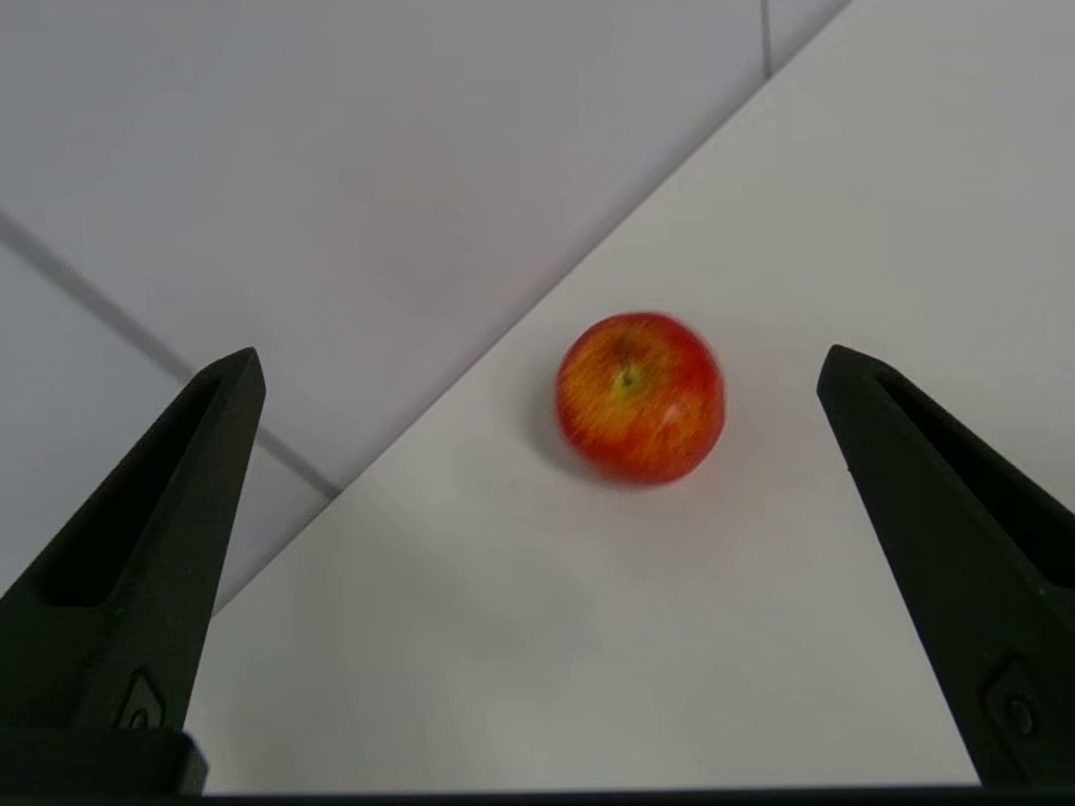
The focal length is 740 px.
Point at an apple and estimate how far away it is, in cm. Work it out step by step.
Location: (639, 381)
Edges: (640, 312), (640, 483)
Size in pixels = 483 - 312 = 171 px
Actual size ≈ 8.1 cm
Distance from the camera = focal length * actual size / size in pixels = 740 * 8.1 / 171 = 35.1 cm
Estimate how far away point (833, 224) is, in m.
0.425
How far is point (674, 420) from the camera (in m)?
0.327
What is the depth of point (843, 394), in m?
0.117
